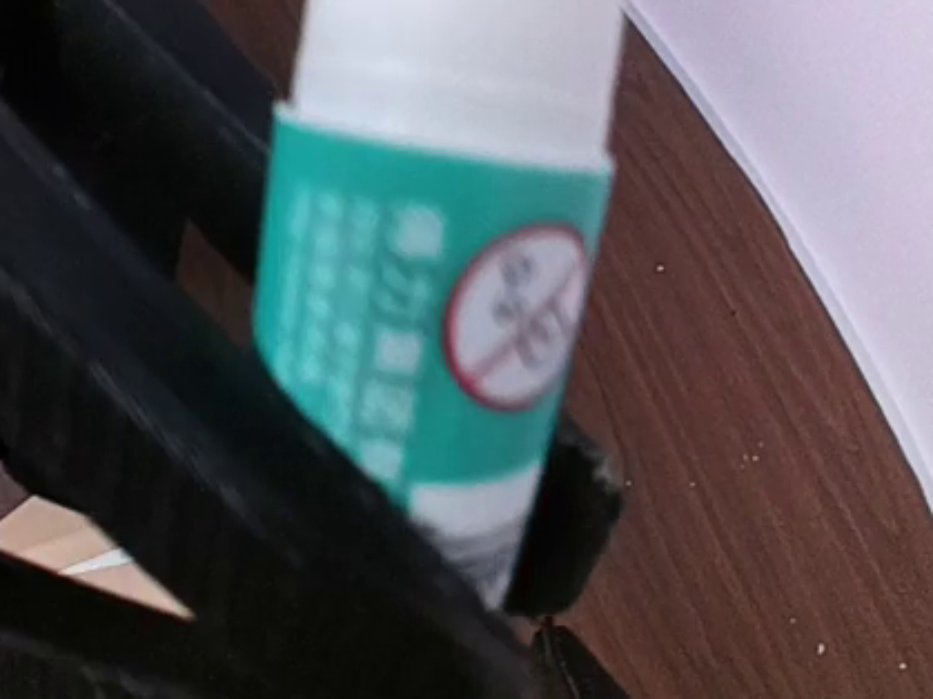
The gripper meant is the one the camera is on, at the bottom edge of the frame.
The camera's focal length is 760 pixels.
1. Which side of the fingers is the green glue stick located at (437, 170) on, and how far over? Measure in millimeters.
Right 2 millimeters
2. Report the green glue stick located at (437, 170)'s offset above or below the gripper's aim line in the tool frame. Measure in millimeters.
Up 76 millimeters
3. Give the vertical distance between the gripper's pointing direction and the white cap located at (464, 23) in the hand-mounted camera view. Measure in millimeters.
Up 83 millimeters
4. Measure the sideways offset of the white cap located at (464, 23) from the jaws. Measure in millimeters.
Right 3 millimeters
